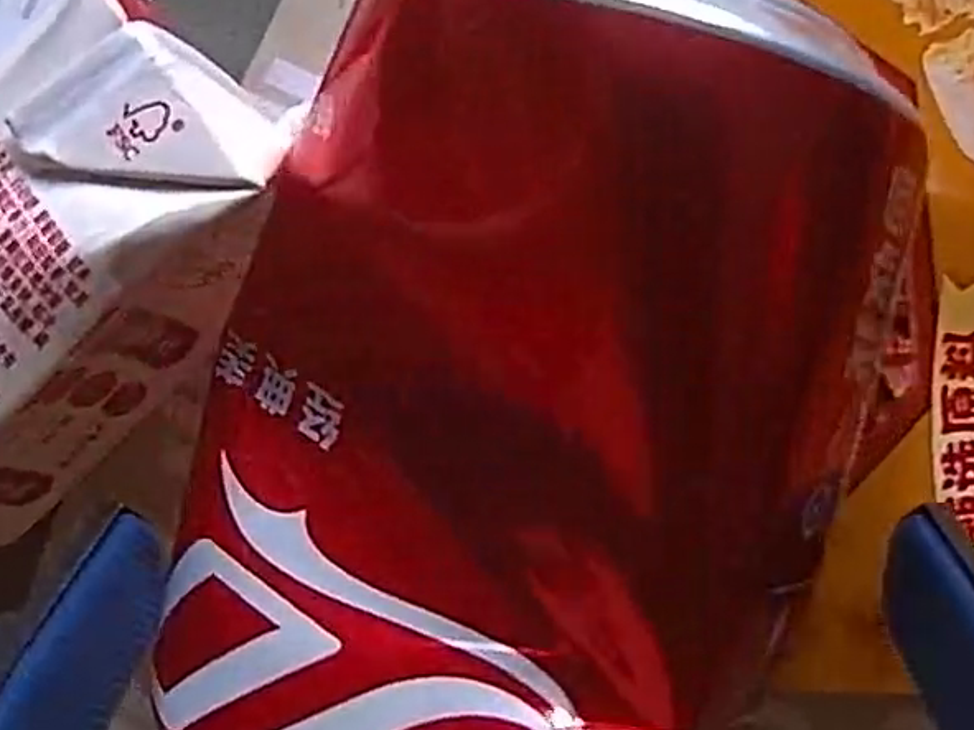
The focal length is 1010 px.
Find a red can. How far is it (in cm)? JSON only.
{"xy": [544, 379], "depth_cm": 9.7}
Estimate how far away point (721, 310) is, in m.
0.096
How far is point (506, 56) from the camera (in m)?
0.098
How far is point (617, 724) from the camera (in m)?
0.095
